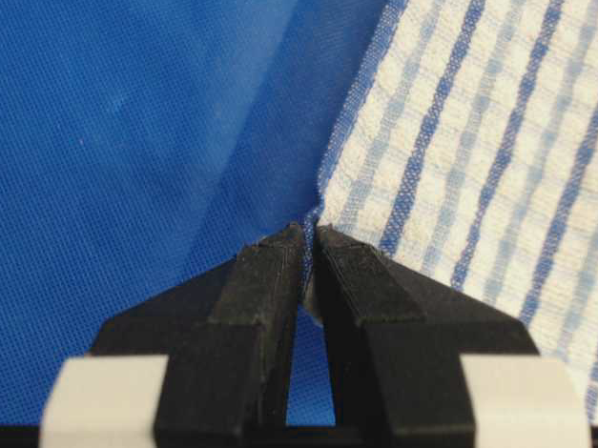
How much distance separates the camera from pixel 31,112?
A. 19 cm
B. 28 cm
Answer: A
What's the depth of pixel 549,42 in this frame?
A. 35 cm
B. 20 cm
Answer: B
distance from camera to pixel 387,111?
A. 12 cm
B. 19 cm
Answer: B
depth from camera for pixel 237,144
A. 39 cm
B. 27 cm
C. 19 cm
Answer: C
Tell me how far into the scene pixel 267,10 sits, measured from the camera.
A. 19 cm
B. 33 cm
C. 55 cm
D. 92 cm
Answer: A
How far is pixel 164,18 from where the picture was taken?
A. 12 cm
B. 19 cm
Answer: B
